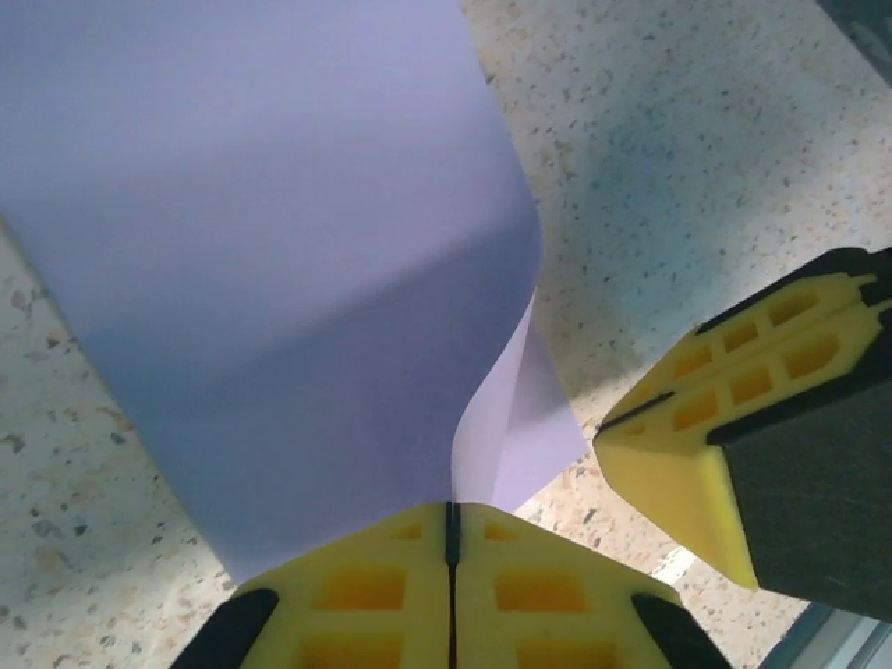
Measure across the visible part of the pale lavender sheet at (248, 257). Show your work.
Actual size ≈ 11.7 cm
Edge pixels: (60, 307), (526, 184)
Apparent size = √((526 − 60)² + (307 − 184)²) = 482 px
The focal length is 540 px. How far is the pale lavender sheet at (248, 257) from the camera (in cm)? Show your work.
Distance from the camera = focal length × actual size / apparent size = 540 × 11.7 / 482 = 13.1 cm
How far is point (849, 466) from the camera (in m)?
0.09
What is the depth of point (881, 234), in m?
0.23
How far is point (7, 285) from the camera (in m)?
0.10
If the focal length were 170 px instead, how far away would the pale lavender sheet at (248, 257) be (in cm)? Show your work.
Distance from the camera = focal length × actual size / apparent size = 170 × 11.7 / 482 = 4.1 cm
